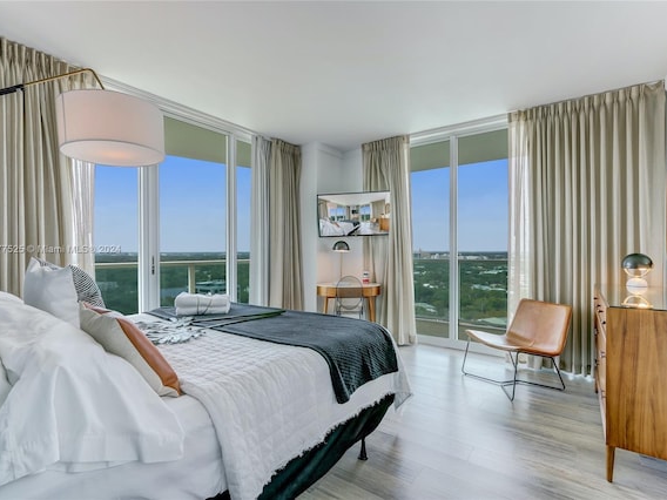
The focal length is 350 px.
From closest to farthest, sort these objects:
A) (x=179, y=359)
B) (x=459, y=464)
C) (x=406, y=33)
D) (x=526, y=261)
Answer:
(x=179, y=359) < (x=459, y=464) < (x=406, y=33) < (x=526, y=261)

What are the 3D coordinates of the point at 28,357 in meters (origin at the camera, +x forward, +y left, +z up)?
(0.91, 0.77, -0.27)

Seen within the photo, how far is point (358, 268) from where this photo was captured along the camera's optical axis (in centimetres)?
481

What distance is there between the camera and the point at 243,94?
3.15 m

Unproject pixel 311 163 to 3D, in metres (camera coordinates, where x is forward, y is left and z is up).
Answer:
(4.60, 0.28, 1.14)

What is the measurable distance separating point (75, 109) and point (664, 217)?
13.5 ft

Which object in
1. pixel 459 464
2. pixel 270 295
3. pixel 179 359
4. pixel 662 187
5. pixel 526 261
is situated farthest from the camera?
pixel 270 295

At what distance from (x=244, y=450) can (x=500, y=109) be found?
367 cm

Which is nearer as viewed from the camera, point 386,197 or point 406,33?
point 406,33

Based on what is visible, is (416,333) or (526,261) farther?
(416,333)

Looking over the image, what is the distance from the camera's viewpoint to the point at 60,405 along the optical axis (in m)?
0.90

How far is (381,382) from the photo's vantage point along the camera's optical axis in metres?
2.00

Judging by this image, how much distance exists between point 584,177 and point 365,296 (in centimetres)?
254

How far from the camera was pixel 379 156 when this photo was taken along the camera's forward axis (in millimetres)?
4472

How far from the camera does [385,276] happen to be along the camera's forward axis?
444 centimetres

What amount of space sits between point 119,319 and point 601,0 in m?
2.86

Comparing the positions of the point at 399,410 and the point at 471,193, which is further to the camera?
the point at 471,193

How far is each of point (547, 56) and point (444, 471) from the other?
2810 mm

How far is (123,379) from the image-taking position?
104cm

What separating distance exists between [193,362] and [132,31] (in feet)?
6.97

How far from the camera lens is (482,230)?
392 centimetres

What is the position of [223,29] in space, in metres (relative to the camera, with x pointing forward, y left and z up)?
(2.23, 0.69, 1.40)

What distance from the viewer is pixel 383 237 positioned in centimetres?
449
